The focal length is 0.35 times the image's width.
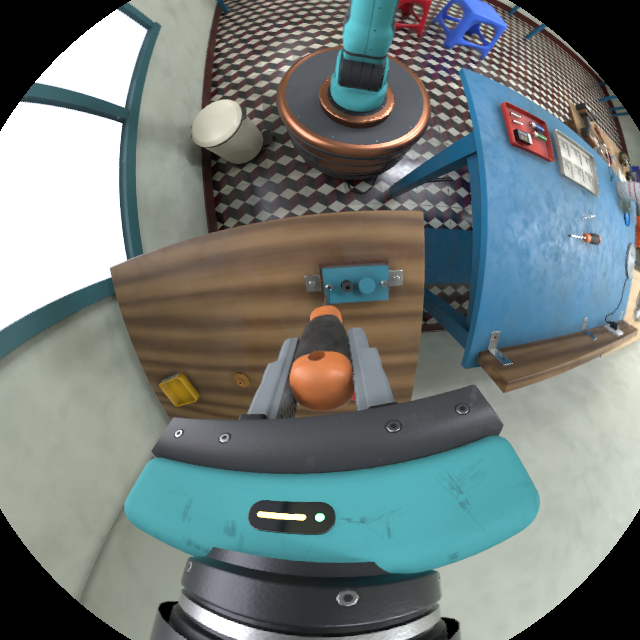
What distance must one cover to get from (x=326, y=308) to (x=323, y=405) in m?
0.09

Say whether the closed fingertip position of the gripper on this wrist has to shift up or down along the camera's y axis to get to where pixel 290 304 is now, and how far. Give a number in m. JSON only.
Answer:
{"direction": "up", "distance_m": 0.041}

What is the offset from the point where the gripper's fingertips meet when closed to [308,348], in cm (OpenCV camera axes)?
(-1.0, -0.3, -3.5)

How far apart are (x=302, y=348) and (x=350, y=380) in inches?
1.28

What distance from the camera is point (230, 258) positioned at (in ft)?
1.04

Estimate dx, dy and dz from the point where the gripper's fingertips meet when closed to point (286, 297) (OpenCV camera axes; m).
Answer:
(-0.055, -0.052, 0.186)

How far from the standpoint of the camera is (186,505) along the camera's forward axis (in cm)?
3.5

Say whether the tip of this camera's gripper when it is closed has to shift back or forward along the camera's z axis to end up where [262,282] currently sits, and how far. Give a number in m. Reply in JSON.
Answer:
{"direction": "forward", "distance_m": 0.178}

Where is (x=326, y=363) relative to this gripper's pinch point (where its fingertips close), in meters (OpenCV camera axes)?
(-0.001, 0.002, -0.051)

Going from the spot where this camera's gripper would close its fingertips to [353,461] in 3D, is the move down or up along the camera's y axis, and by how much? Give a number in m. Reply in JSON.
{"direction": "down", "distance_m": 0.016}

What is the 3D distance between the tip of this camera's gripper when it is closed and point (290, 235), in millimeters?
208

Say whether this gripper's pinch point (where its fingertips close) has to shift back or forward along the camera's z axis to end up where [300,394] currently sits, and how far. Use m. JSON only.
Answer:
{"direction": "back", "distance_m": 0.049}

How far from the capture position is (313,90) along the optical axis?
50.1 cm

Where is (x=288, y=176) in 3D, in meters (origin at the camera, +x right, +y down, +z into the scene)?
(-0.167, -0.762, 1.013)

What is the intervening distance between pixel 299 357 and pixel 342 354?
0.85 inches

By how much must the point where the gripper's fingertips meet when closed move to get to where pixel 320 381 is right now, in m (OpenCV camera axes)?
(-0.004, 0.010, -0.054)

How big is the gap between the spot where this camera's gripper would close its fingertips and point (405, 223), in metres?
0.24

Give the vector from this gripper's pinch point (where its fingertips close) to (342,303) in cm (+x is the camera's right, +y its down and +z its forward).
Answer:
(3.0, -4.2, 18.4)

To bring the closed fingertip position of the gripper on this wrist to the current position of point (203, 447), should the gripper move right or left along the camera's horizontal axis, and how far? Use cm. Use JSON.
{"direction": "left", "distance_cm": 4.0}

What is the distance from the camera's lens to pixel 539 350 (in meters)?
0.36
